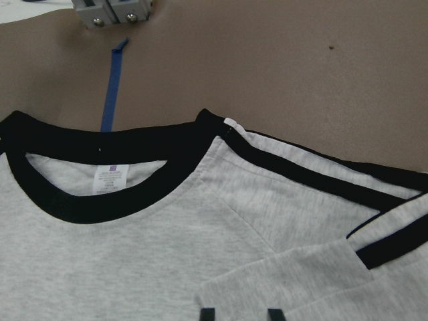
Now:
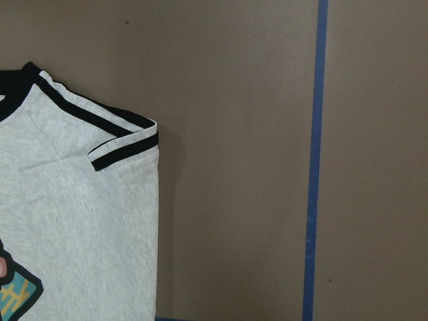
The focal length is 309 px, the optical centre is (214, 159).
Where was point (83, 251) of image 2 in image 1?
out of view
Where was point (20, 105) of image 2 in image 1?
[193, 171]
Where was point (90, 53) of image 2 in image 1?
[287, 91]
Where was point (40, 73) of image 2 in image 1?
[225, 121]
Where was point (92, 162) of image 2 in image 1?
[358, 253]
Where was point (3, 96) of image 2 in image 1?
[164, 162]
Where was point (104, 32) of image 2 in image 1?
[301, 63]
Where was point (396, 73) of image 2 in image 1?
out of view
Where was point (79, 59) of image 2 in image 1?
[271, 100]
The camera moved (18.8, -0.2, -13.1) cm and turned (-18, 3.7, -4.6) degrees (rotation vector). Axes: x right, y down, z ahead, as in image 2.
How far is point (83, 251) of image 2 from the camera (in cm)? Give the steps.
Match in image 1: out of view, so can't triangulate
Depth: about 32.6 cm
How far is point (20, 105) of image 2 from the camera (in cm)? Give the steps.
Match in image 1: (193, 171)
Lens distortion: small
Without the rotation = (193, 171) rotated by (18, -3.7, 4.6) degrees = (175, 69)
Disparity in x = 175 - 20 = 155 px
Pixels from centre = 175 - 214 = -39 px
Depth = (focal length * move right - pixels from centre * move ahead) / disparity = (309 * 18.8 - (-39) * (-13.1)) / 155 = (5809.2 - 510.9) / 155 = 5298.3 / 155 = 34.2 cm
